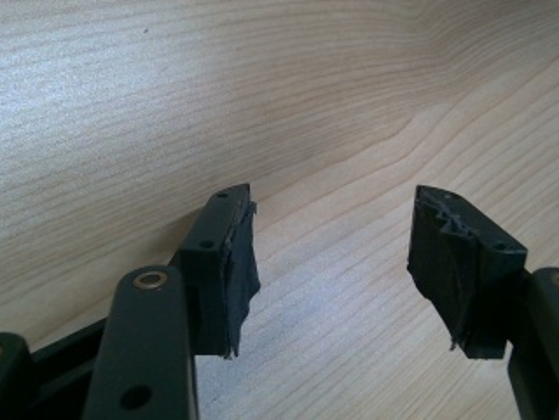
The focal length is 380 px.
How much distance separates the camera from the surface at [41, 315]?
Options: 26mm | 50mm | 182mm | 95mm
95mm
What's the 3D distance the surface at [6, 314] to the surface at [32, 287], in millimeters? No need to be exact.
8mm.
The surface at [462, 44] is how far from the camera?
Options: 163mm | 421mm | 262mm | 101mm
163mm
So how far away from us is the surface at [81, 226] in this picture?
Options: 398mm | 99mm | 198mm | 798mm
99mm
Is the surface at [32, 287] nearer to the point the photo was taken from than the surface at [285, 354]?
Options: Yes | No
Yes
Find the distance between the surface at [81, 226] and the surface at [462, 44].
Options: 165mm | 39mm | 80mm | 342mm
165mm
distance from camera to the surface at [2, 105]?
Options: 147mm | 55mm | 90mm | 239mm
90mm
